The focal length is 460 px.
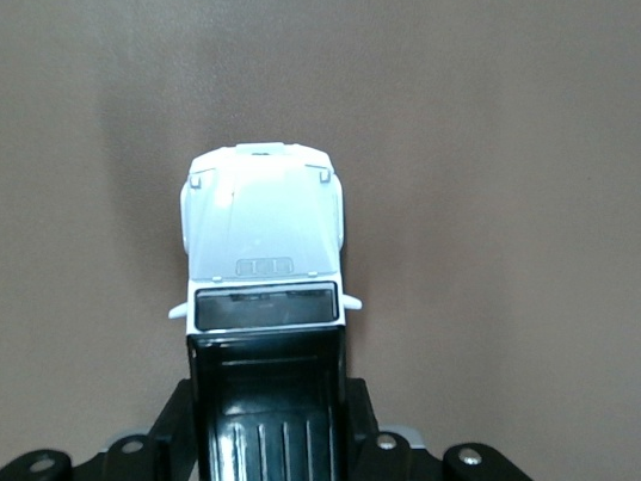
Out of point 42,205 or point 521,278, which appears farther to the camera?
point 521,278

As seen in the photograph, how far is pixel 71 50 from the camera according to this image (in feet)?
0.505

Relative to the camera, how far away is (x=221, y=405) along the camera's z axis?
128 mm

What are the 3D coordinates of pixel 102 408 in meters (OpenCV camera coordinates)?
(-0.084, 0.065, 0.175)

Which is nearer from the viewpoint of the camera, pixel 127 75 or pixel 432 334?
pixel 127 75

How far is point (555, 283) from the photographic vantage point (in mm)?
185

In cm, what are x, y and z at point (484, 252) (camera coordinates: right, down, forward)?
(6.3, 0.4, 18.0)

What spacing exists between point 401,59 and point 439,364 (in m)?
0.117

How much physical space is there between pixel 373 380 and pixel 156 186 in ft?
0.362

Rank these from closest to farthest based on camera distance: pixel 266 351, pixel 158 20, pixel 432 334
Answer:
pixel 266 351 < pixel 158 20 < pixel 432 334

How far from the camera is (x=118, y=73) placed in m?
0.157

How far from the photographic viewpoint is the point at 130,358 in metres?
0.173

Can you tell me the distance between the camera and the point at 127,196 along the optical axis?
0.163 meters

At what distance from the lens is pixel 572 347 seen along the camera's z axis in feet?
0.624

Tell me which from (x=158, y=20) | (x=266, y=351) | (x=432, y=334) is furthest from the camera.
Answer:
(x=432, y=334)

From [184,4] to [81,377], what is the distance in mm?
142

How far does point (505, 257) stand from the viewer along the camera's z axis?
181 mm

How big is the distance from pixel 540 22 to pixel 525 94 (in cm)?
2.6

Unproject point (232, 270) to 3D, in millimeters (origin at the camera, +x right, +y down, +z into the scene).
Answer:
(-26, 9, 135)

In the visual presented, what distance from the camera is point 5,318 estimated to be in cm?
16.6

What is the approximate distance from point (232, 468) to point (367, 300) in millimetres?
77

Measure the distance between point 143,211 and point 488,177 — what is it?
0.421 ft

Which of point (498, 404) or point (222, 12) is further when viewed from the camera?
point (498, 404)
